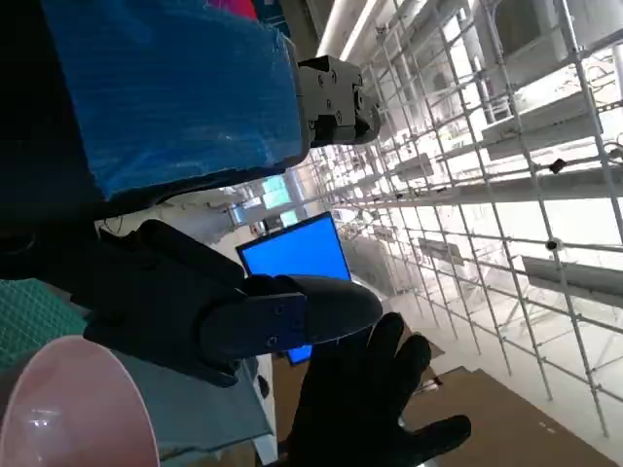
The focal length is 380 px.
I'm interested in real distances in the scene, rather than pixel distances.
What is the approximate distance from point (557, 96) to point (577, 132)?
0.923 ft

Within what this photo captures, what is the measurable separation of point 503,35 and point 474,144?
0.90 m

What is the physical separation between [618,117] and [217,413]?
255.2cm

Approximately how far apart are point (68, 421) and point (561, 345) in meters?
3.76

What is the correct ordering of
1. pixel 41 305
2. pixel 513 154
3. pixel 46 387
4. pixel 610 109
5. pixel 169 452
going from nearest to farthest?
pixel 46 387
pixel 41 305
pixel 169 452
pixel 610 109
pixel 513 154

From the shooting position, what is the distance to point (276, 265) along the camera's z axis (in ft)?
4.53

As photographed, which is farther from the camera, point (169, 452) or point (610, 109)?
point (610, 109)

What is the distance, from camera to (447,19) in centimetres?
320.6

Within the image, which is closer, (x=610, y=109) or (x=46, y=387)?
(x=46, y=387)

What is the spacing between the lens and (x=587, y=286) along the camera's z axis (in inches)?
108.02

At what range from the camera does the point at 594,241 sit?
2575 millimetres

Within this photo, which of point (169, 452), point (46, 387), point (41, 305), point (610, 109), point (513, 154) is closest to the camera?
point (46, 387)

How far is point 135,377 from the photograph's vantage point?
3.426 feet

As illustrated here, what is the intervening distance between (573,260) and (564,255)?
3.29 inches

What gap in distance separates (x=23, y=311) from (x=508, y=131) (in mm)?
3289

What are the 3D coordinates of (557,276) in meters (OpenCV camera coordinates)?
(1.955, 0.323, 2.995)

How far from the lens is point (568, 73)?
2.34 metres

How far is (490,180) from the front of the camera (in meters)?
3.28

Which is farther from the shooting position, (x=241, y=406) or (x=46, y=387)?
(x=241, y=406)

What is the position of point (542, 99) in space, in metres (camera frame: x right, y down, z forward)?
(1.587, -0.931, 2.582)

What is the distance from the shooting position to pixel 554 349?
10.663 feet

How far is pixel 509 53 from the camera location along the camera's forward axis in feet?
8.88

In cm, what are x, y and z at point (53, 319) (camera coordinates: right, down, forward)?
(-30.0, 9.8, 44.0)
